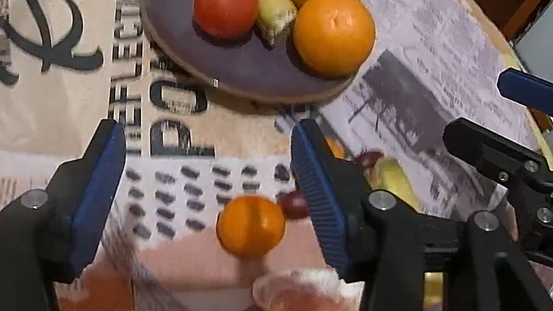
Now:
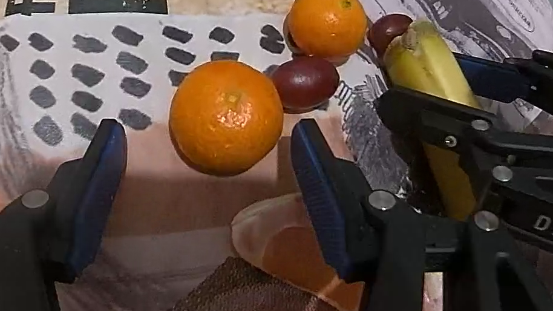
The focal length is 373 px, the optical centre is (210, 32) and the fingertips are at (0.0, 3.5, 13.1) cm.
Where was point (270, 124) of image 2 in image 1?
[277, 230]
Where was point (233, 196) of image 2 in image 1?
[254, 269]
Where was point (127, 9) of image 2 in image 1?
[189, 155]
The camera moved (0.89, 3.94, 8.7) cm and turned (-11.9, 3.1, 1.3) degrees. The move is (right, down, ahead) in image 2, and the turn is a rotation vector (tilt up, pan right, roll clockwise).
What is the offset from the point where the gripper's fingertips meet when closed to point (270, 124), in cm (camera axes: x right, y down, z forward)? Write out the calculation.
In image 1: (277, 230)
Lens distortion: too large to triangulate
Depth by eye ~ 11.3 cm
Right of the camera = (x - centre x) * depth / focal length = (270 - 210) * 11.3 / 373 = 1.8 cm
Down from the camera = (y - centre y) * depth / focal length = (124 - 32) * 11.3 / 373 = 2.8 cm
From the fingertips = (right, down, depth) - fingertips = (1.8, 2.8, 11.3) - (0.0, 3.5, 13.1) = (1.8, -0.7, -1.8) cm
Would closing now pinch that exact spot? maybe
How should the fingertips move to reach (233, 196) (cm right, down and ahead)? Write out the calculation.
In image 1: (254, 269)
Lens distortion: too large to triangulate
Depth by eye ~ 11.9 cm
Right of the camera ~ 0.8 cm
Down from the camera ~ 5.6 cm
From the fingertips = (right, down, depth) - fingertips = (0.8, 5.6, 11.9) - (0.0, 3.5, 13.1) = (0.8, 2.1, -1.2) cm
Would closing now pinch that exact spot? maybe
